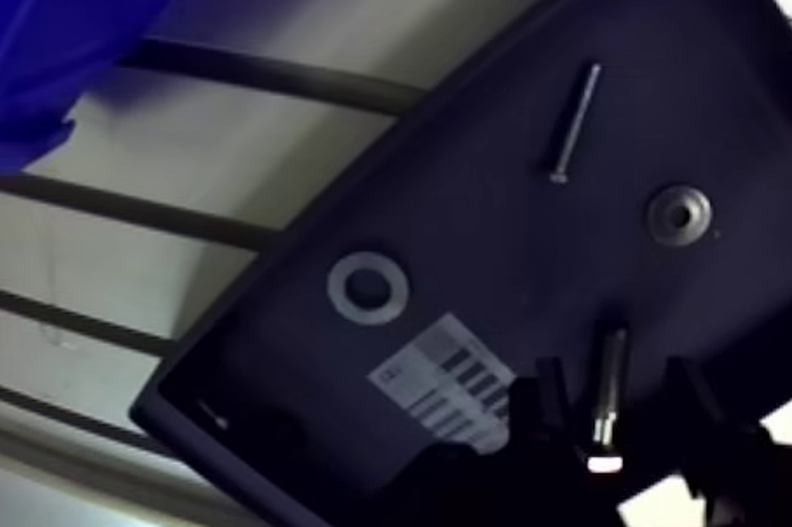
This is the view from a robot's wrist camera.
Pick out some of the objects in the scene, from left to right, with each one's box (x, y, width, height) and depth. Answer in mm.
1. metal washer: [328, 251, 82, 75], 184 mm
2. metal bolt: [550, 63, 52, 122], 165 mm
3. metal bolt: [588, 328, 42, 143], 191 mm
4. metal washer: [647, 185, 66, 63], 176 mm

